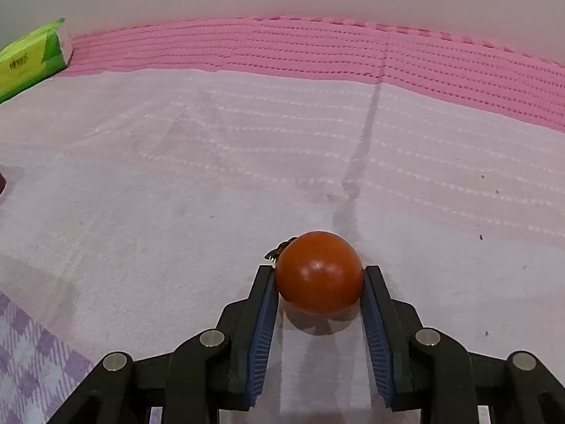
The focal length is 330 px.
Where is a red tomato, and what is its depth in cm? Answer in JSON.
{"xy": [318, 270], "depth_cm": 10.7}
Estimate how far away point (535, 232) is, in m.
0.155
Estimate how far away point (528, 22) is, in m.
0.294
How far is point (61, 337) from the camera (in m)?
0.111
